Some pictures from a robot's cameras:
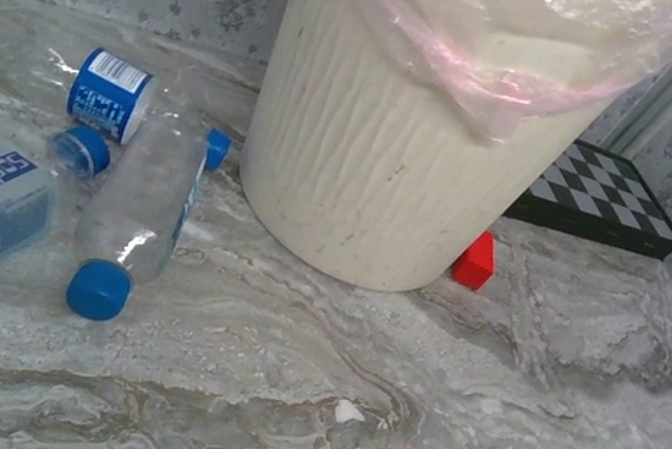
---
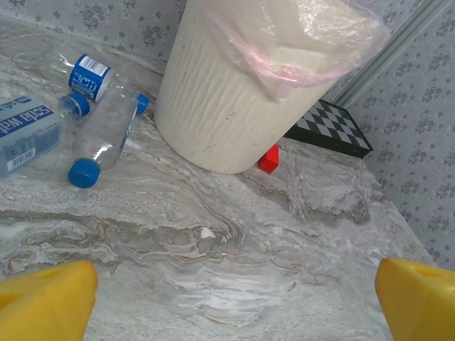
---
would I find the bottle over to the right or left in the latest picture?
left

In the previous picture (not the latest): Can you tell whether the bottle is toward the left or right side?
left

